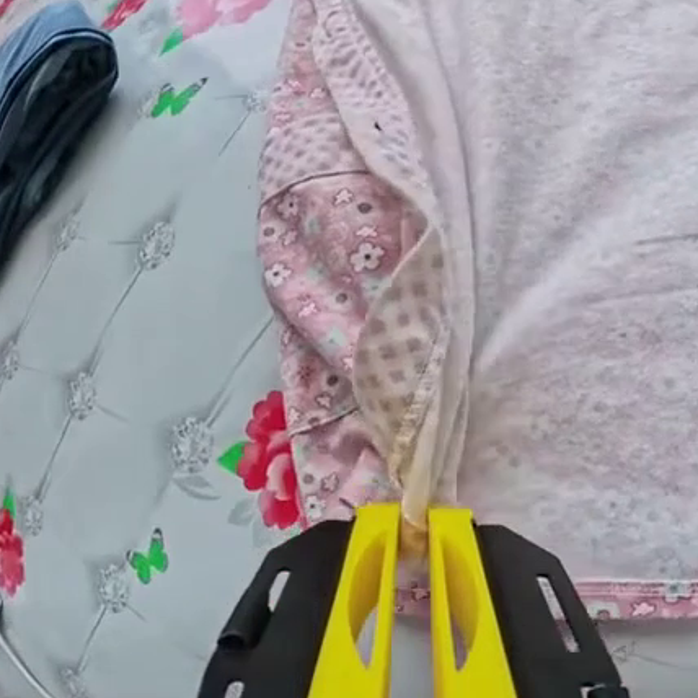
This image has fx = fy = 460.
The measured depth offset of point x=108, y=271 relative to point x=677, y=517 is 5.8 inches.
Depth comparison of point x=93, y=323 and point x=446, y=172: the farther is point x=93, y=323.
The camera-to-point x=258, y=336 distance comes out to 9.1 inches.
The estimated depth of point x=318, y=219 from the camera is 7.7 inches.
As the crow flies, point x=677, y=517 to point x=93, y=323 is 13.5 inches.
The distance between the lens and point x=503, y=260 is 7.2 inches.
